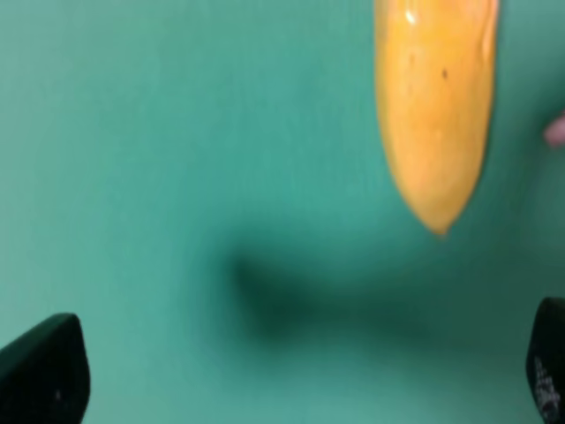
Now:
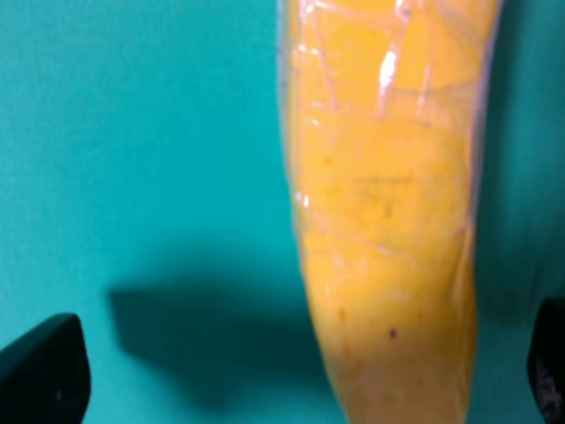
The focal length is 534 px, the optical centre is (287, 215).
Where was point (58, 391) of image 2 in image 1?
on the gripper
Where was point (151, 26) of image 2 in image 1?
out of view
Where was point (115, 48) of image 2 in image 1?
out of view
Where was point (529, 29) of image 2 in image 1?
out of view
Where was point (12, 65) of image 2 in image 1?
out of view
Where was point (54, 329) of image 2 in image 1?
on the gripper
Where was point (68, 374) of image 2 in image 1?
on the gripper
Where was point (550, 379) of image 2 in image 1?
on the gripper
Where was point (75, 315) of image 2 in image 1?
on the gripper
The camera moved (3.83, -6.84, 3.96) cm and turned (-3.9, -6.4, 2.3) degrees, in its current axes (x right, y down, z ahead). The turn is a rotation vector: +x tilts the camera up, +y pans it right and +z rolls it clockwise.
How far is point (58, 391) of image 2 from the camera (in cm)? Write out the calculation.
Same point in image 1: it moves with the camera, so can't triangulate
Depth by eye ≈ 10.6 cm
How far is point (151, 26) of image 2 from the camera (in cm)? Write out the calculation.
Same point in image 1: out of view, so can't triangulate
Depth by eye ≈ 10.6 cm
